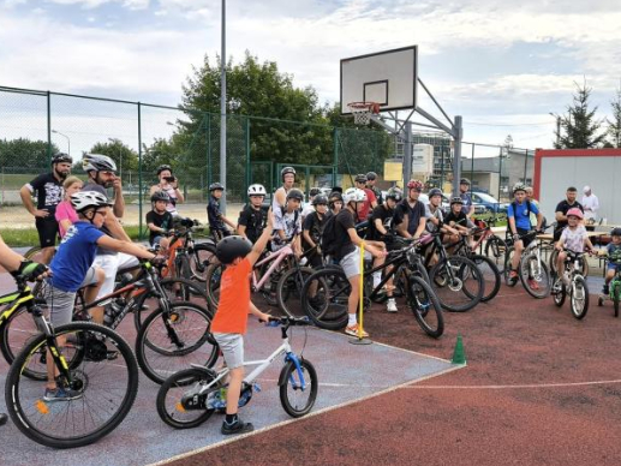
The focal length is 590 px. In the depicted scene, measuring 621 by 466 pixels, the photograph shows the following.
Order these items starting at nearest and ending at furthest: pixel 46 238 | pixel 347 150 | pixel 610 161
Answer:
pixel 46 238 < pixel 610 161 < pixel 347 150

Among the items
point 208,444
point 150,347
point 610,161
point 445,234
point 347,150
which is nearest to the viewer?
point 208,444

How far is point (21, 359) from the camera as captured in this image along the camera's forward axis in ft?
12.9

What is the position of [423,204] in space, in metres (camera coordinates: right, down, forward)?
(1.81, -0.45, 9.39)

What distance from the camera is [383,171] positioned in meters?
22.7

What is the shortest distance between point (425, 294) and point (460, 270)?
1.61 m

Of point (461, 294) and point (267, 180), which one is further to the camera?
point (267, 180)

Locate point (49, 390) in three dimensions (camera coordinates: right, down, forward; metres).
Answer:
(-1.76, 1.07, 4.21)

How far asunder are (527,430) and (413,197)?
553 centimetres

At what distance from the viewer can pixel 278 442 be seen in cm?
407

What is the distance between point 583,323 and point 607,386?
2483 mm

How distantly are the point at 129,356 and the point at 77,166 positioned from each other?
469 inches

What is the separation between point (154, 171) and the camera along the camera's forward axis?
16.2 m

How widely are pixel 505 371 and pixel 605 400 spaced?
3.20 feet

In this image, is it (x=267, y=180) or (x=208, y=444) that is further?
(x=267, y=180)

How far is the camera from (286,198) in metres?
8.23

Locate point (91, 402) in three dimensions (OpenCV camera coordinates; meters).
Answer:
(-1.53, 1.20, 4.33)

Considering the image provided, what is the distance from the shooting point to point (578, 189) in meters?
16.1

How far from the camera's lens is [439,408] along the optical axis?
465 cm

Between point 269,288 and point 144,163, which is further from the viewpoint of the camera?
point 144,163

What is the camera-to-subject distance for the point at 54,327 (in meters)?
4.41

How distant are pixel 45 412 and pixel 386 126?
1421 cm

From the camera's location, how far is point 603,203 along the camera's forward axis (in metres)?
15.6
